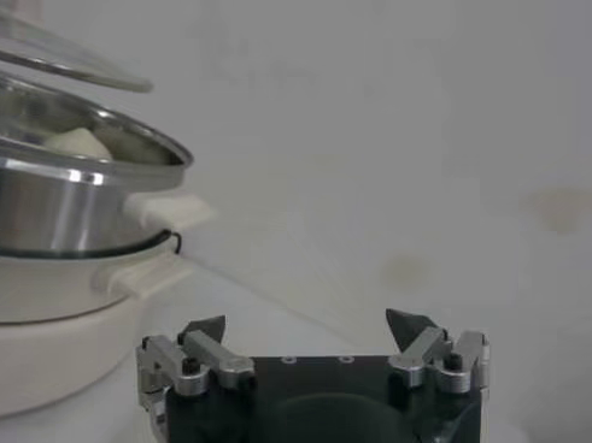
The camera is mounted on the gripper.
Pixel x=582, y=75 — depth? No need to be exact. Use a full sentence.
The distance from the camera to pixel x=582, y=75 is 508 mm.
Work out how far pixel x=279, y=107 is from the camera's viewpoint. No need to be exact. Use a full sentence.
From where the picture was taken, pixel x=279, y=107 is about 632 mm away.
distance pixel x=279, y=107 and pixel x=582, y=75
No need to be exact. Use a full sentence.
The 3D distance between pixel x=279, y=107 and pixel x=582, y=75 comes to 410 mm.
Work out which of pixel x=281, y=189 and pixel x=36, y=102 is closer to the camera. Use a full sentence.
Comparing pixel x=281, y=189 with pixel x=36, y=102, the nearer to the camera is pixel x=36, y=102.
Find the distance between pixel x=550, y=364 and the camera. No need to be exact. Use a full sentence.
Measured from the camera, pixel x=550, y=364 is 570 mm away.
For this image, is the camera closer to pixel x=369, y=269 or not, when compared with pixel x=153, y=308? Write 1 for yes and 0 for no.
0
